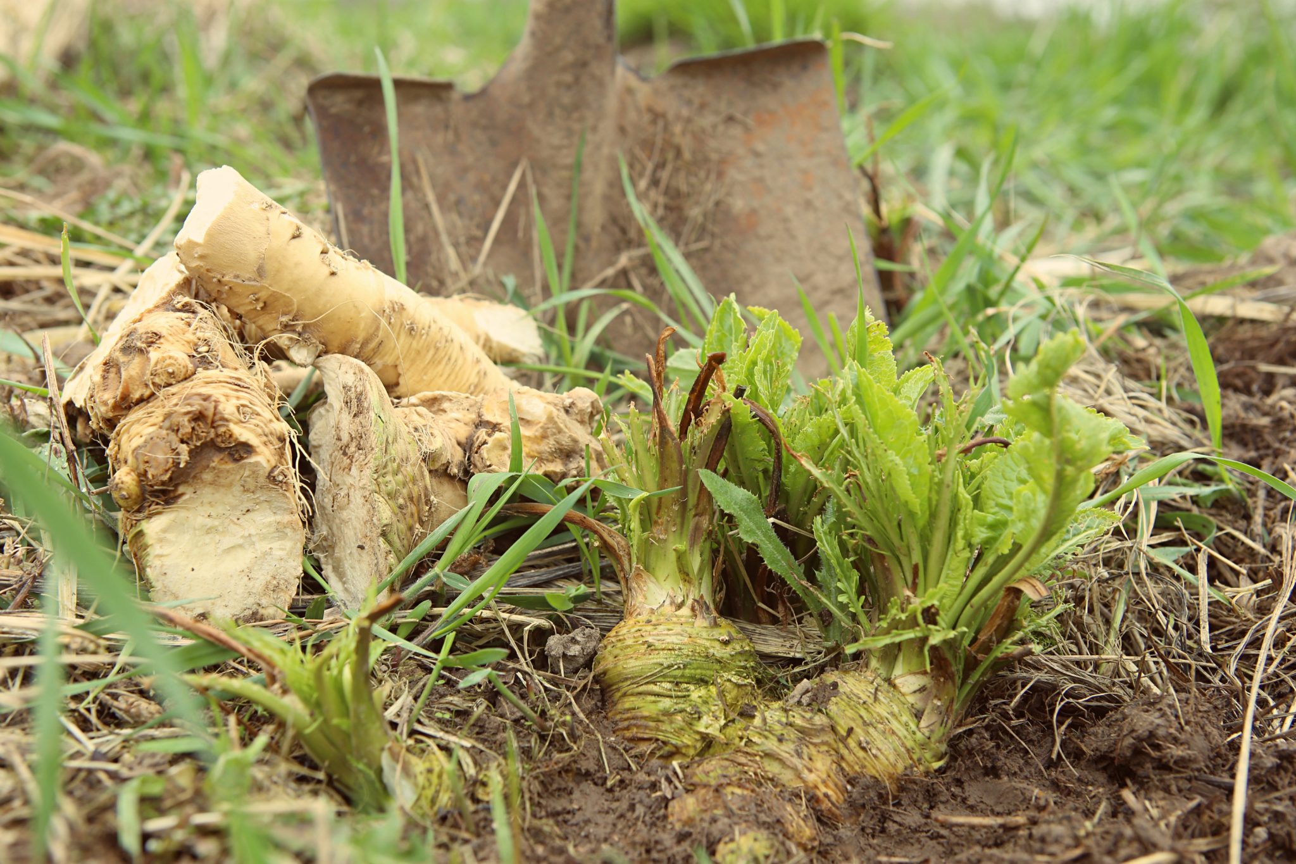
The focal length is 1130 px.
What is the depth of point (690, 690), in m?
0.342
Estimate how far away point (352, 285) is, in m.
0.401
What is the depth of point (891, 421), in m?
0.324
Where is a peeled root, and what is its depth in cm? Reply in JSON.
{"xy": [195, 455], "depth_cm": 34.1}
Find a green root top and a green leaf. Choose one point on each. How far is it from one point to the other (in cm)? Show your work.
Green root top: pixel (677, 679), depth ≈ 34.3 cm
Green leaf: pixel (1194, 349), depth ≈ 42.3 cm
Difference across the image ≈ 22.2 cm
Depth difference = 42.3 - 34.3 = 8.0 cm
Straight-line distance = √(difference across the image² + depth difference²) = √(22.2² + 8.0²) = 23.6 cm
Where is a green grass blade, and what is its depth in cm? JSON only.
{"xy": [394, 173], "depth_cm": 49.1}
